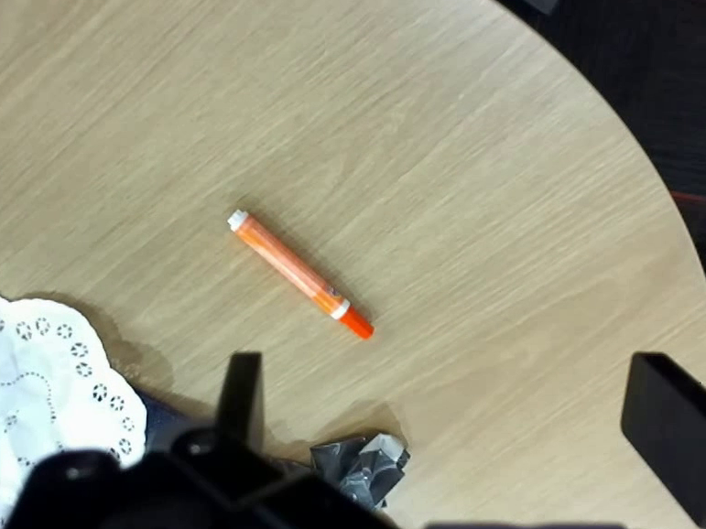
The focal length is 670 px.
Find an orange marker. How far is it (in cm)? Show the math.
Pixel: (301, 275)
Opposite edges: (233, 215), (370, 336)
Span in pixels = sqrt((370 - 233)**2 + (336 - 215)**2) = 183 px
Actual span ~ 13.2 cm
Distance from the camera = focal length * actual span / span in pixels = 670 * 13.2 / 183 = 48.3 cm
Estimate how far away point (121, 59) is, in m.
0.432
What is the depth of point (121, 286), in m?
0.486
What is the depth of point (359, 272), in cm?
48.5
